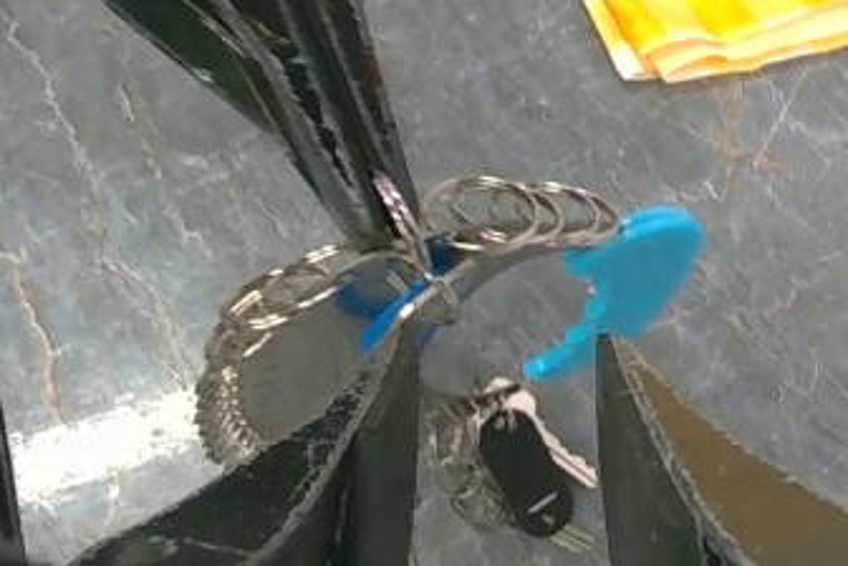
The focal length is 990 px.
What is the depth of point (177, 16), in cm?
17.8
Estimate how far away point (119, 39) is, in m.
0.409
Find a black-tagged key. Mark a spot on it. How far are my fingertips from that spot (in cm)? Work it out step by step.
Where the fingertips would meet: pixel (507, 363), depth ≈ 14.9 cm
Black-tagged key: pixel (538, 499), depth ≈ 34.3 cm
Ahead = object depth − fingertip depth = 34.3 − 14.9 = 19.4 cm
Right of the fingertips ≈ 0.8 cm
Down from the fingertips ≈ 7.4 cm
Distance = √(ahead² + right² + down²) = √(19.4² + 0.8² + 7.4²) = 20.8 cm
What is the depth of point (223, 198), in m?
0.386
